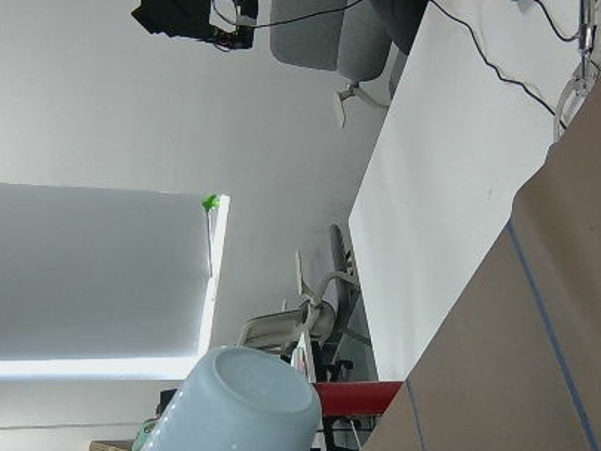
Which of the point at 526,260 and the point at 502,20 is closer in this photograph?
the point at 526,260

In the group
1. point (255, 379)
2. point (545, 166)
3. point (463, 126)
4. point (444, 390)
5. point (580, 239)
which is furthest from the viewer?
point (463, 126)

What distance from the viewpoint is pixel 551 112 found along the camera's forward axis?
92.9 cm

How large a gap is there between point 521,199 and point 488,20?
45.7cm

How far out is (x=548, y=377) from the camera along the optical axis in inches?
28.44

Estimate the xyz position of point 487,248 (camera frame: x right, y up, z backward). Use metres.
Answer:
(0.301, -0.037, -1.088)

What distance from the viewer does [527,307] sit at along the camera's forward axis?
77.1cm

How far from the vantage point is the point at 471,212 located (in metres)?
1.15

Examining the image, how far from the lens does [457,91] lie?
122.5 cm

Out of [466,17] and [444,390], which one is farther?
[466,17]

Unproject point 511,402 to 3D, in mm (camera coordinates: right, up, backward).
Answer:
(252, -213, -796)

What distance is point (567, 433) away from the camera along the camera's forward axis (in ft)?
2.24

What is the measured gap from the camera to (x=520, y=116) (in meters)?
1.01

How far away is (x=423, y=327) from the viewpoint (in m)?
1.32

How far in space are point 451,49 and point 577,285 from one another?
0.70 meters

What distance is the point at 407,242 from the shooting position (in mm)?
1432

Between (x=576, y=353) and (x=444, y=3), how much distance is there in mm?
832

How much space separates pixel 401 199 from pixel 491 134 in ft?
1.32

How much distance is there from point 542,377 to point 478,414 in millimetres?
164

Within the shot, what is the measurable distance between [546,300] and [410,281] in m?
0.67

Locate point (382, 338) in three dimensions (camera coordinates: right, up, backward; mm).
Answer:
(187, -261, -1556)

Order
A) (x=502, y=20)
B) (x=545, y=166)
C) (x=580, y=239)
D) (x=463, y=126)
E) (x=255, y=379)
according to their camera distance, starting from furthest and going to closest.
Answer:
(x=463, y=126) > (x=502, y=20) > (x=545, y=166) > (x=580, y=239) > (x=255, y=379)

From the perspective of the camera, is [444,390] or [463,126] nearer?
[444,390]
